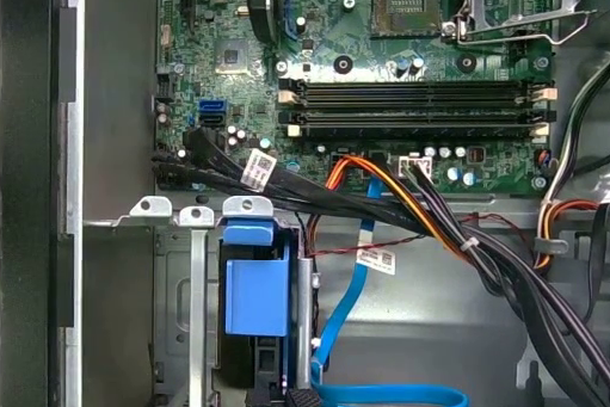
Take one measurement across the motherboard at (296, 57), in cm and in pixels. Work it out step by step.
Actual span ≈ 24.7 cm
Opposite edges: (157, 53), (552, 67)
Span in the image = √((552 - 157)² + (67 - 53)²) = 395 px
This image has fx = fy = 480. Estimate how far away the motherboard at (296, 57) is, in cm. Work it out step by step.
Depth = focal length × actual span / span in the image = 480 × 24.7 / 395 = 30.0 cm
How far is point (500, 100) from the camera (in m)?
0.282
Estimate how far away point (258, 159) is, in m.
0.230
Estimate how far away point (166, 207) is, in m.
0.166
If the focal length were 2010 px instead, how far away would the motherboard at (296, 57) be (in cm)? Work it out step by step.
Depth = focal length × actual span / span in the image = 2010 × 24.7 / 395 = 125.7 cm
